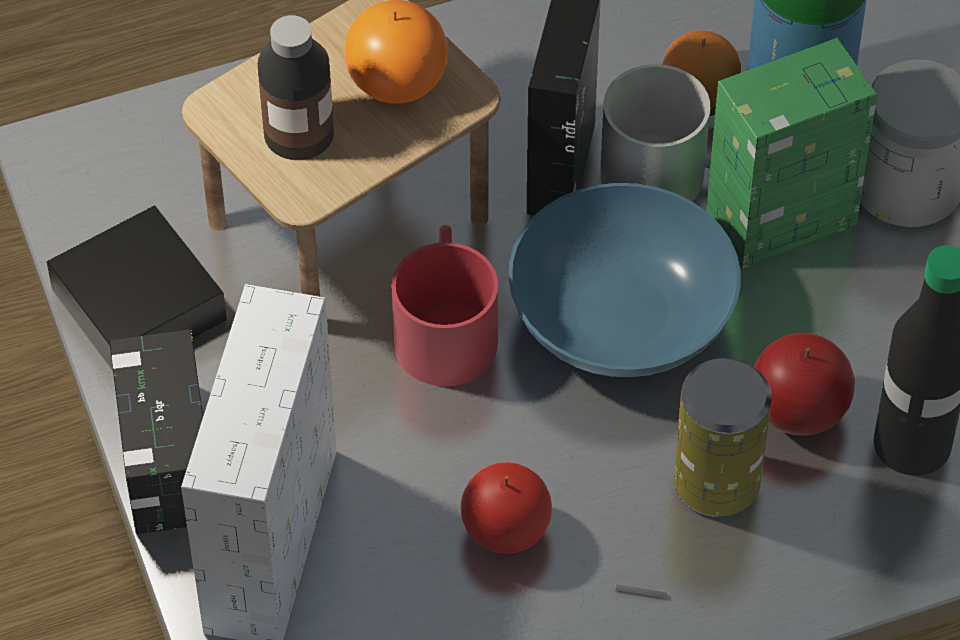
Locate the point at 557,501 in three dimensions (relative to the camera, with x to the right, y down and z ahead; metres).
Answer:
(0.059, 0.137, 2.356)

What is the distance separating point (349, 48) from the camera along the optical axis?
2354 millimetres

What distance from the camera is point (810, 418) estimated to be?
2344 mm

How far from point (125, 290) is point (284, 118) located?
0.211 m

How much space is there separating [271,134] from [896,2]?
0.608 meters

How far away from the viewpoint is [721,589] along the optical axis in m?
2.310

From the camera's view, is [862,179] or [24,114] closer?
[862,179]

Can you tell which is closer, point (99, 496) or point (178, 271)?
point (178, 271)

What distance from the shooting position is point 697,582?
231.4 cm

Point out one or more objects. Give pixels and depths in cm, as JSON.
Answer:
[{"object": "can", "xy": [722, 436], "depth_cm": 225.4}, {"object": "jar", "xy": [914, 145], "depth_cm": 242.2}]

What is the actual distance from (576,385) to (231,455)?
1.222 ft

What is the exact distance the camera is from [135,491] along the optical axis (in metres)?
2.292

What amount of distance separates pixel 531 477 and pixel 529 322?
0.143 metres

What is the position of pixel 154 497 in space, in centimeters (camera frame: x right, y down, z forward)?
(-24.1, 13.1, 230.2)

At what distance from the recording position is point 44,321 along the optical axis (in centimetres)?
336.4

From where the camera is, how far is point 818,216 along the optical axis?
247.2 centimetres

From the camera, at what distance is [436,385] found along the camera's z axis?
7.931ft

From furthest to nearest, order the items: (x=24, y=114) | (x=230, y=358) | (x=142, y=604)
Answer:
(x=24, y=114), (x=142, y=604), (x=230, y=358)
